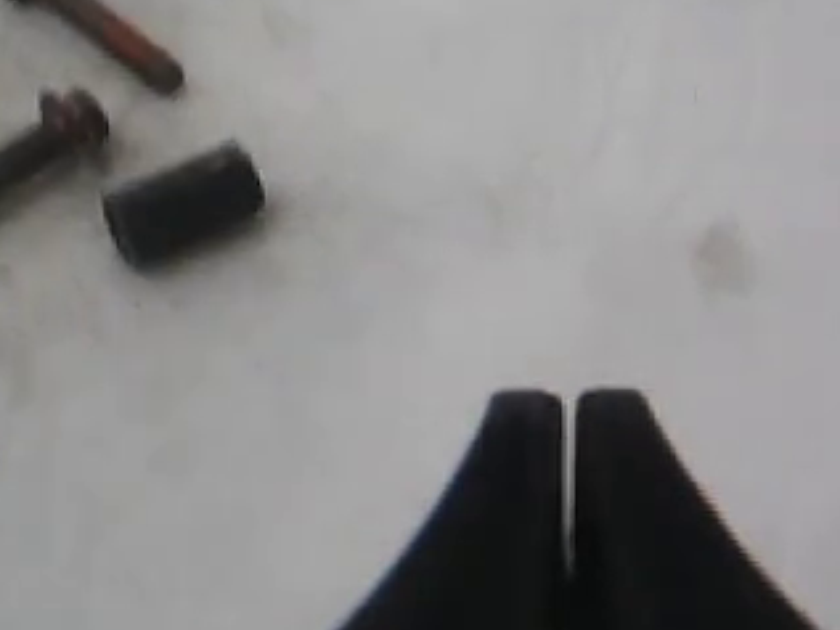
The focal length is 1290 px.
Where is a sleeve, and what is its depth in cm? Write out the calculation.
Pixel: (186, 205)
Edges: (111, 237), (261, 177)
Size in the image = sqrt((261 - 111)**2 + (237 - 177)**2) = 162 px
Physical size ~ 3.9 cm
Distance = focal length * physical size / size in the image = 1290 * 3.9 / 162 = 31.1 cm
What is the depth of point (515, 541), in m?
0.088
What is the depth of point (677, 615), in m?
0.080
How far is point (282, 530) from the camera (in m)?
0.270
